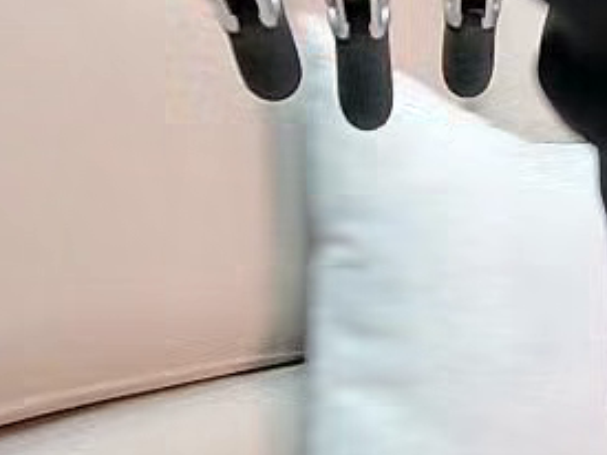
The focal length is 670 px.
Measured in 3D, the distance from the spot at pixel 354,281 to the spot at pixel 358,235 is 1.0 in.
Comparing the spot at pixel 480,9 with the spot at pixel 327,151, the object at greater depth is the spot at pixel 327,151.
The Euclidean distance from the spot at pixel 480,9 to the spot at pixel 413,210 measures 7.9 in.
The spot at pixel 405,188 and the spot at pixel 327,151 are 1.9 in apart.
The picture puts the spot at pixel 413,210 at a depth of 13.9 in.
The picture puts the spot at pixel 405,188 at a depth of 14.0 in.
